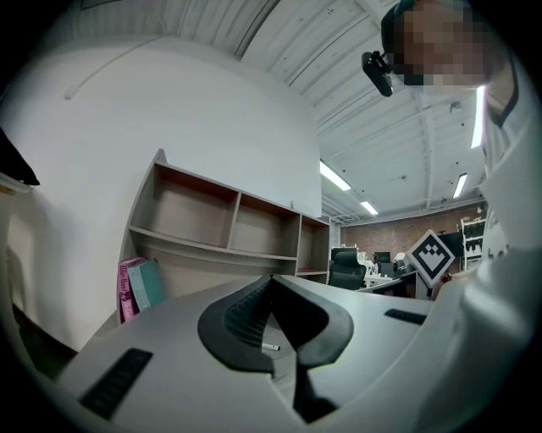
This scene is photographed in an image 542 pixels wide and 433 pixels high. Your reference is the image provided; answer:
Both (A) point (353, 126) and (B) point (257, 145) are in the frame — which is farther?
(A) point (353, 126)

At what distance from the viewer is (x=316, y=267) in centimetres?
71.1

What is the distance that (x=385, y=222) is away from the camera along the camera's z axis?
398.0 centimetres

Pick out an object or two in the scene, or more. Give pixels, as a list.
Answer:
- white pen (268, 347)

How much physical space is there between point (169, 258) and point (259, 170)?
23.02 inches

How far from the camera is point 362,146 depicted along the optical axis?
182.8 cm

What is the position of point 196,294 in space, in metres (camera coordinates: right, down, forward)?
(-0.049, 0.055, 0.072)

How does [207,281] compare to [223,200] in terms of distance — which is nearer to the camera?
[207,281]

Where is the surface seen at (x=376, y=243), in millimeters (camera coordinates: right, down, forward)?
(4175, 1164, 4083)

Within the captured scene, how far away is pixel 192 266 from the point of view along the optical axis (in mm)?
427

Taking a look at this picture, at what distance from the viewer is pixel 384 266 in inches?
65.64

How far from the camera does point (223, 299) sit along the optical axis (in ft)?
0.220

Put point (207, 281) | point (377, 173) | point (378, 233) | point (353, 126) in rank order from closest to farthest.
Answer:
point (207, 281)
point (353, 126)
point (377, 173)
point (378, 233)

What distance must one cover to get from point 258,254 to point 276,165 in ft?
1.781

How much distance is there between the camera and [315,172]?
978 millimetres

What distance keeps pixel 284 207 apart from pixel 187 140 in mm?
544

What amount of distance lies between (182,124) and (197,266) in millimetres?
659

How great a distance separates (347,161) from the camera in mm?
2266
